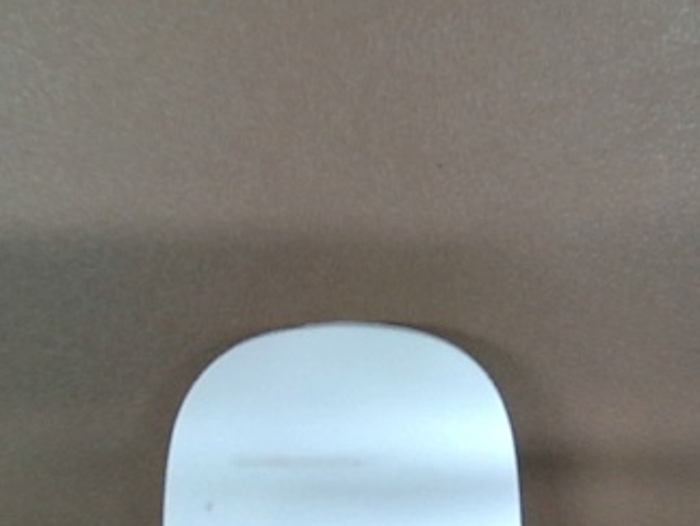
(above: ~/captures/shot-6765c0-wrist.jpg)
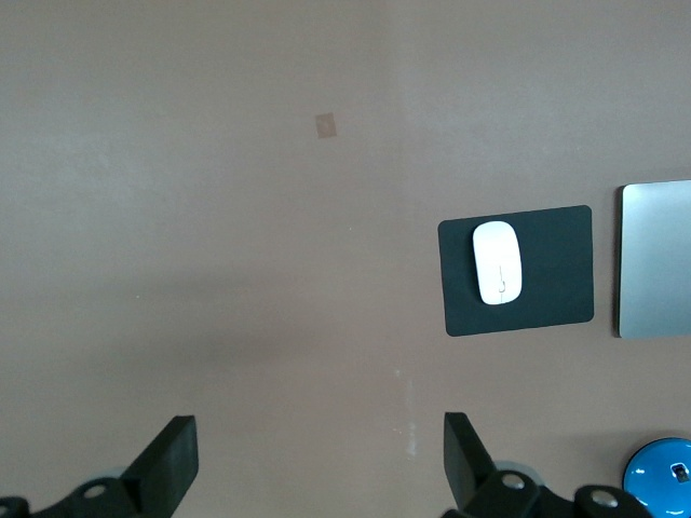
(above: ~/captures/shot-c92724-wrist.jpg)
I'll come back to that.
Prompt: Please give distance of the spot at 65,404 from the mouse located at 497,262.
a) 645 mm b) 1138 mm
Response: a) 645 mm

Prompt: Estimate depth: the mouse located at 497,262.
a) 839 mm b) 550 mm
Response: b) 550 mm

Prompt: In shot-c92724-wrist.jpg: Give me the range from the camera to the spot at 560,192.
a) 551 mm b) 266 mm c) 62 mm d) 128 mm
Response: a) 551 mm

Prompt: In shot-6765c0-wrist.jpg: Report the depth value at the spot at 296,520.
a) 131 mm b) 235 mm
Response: a) 131 mm

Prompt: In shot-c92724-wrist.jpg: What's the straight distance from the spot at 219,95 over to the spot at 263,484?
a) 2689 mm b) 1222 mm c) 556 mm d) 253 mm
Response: c) 556 mm

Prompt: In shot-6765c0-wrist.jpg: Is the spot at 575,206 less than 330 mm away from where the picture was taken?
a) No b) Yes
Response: b) Yes

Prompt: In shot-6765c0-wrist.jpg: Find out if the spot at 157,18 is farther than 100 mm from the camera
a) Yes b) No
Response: a) Yes

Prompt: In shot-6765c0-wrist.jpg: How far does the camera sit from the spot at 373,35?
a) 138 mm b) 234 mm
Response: a) 138 mm

